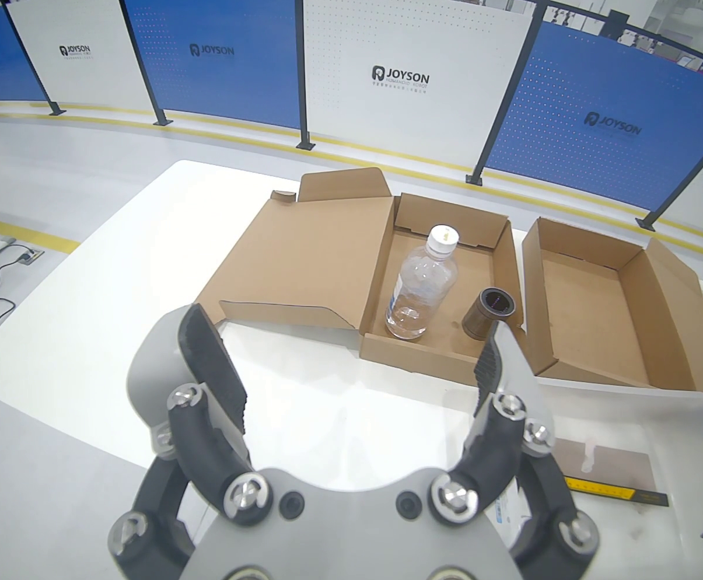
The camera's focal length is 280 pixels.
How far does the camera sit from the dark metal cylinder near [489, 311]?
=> Roughly 37.5 centimeters
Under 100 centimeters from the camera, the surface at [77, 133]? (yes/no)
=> No
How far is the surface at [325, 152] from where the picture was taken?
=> Roughly 238.2 centimeters
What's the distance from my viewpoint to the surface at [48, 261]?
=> Roughly 149.8 centimeters
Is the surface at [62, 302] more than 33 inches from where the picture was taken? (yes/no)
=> No
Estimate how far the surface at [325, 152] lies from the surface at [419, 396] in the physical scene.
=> Roughly 241.2 centimeters
